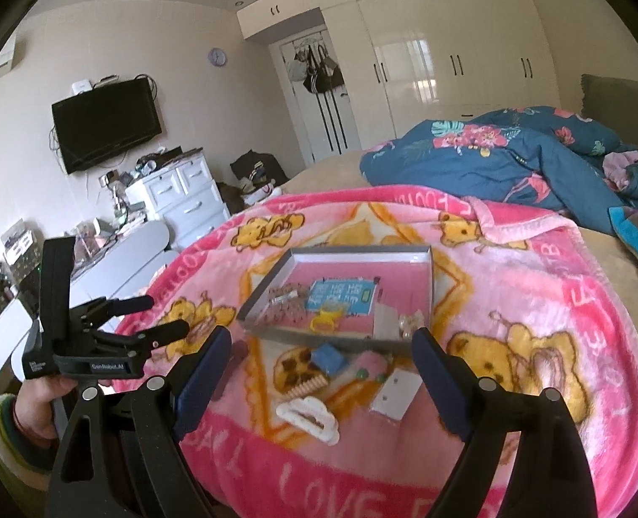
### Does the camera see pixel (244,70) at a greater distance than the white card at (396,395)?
yes

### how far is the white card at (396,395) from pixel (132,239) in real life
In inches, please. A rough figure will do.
54 in

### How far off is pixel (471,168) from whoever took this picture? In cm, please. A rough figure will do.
54 cm

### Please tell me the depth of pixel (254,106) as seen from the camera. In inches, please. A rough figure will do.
100 in

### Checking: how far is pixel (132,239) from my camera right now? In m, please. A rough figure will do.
1.09 m

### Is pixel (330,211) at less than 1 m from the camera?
yes

